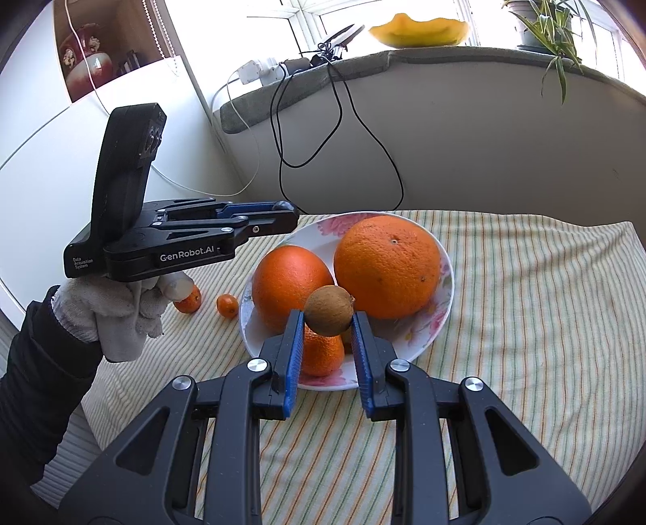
Relative to the camera, the kiwi at pixel 328,310 sits at a depth of 0.11 metres.
The flowered plate is at a depth of 0.15 metres.
